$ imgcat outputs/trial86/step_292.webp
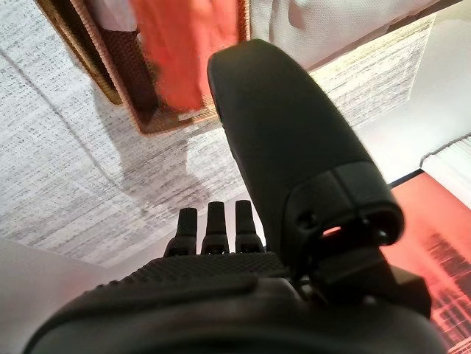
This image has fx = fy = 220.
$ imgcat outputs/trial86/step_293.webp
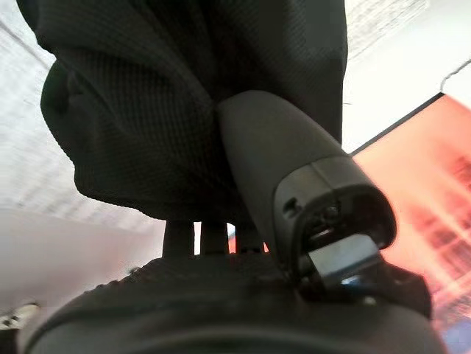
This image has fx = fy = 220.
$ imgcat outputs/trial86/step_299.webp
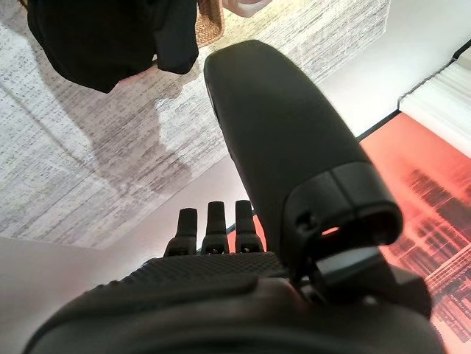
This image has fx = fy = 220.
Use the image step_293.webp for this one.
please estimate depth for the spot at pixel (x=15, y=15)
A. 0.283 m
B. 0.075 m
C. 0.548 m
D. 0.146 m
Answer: C
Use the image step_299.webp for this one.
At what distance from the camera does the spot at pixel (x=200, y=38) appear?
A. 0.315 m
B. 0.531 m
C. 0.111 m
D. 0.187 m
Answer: B
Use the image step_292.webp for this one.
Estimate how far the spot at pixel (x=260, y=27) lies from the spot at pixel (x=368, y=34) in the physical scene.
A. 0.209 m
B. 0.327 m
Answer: A
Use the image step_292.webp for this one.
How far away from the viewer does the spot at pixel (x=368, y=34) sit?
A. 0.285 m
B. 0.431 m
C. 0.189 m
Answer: B
